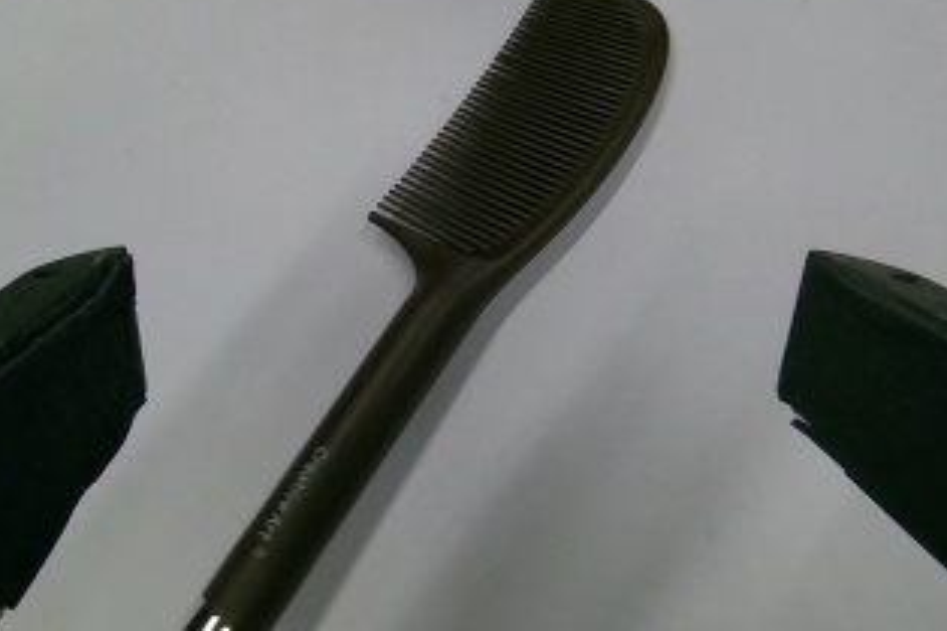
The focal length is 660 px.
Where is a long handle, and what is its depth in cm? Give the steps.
Position in the image: (275, 550)
Edges: (308, 445), (364, 481)
Size in pixels = √((364 - 308)² + (481 - 445)²) = 67 px
Real size ≈ 1.7 cm
Depth = focal length · real size / size in pixels = 660 · 1.7 / 67 = 16.7 cm
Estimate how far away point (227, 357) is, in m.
0.194
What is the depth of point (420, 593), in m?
0.159
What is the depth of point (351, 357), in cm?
18.5
